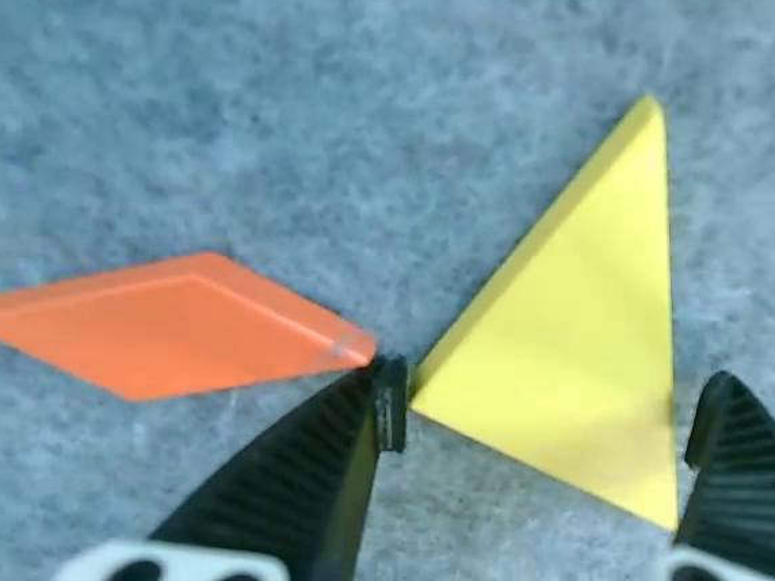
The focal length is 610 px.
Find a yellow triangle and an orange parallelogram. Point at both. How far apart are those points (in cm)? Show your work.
Yellow triangle: at (577, 324), depth ≈ 10.0 cm
Orange parallelogram: at (172, 324), depth ≈ 10.6 cm
Gap in the image plane ≈ 6.9 cm
Depth gap = 10.6 − 10.0 = 0.6 cm
Distance = √(gap in the image plane² + depth gap²) = √(6.9² + 0.6²) = 6.9 cm
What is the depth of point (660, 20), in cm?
8.5
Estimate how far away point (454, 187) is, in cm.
10.0
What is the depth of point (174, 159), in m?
0.100
